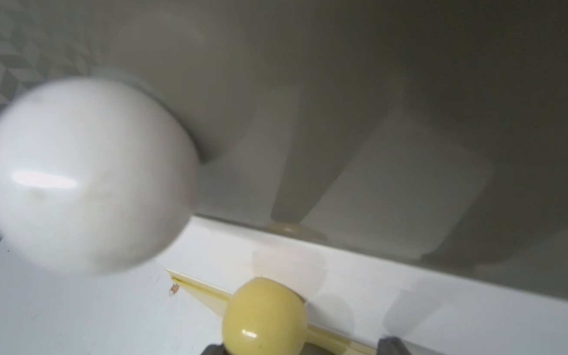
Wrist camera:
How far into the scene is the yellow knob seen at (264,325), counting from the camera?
Roughly 9cm.
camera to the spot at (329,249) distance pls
Roughly 8cm.
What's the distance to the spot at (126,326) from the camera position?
Roughly 24cm.
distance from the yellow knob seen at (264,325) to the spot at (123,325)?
Roughly 22cm.
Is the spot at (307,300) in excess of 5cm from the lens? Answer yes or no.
Yes.
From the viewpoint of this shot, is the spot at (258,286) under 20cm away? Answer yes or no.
Yes.
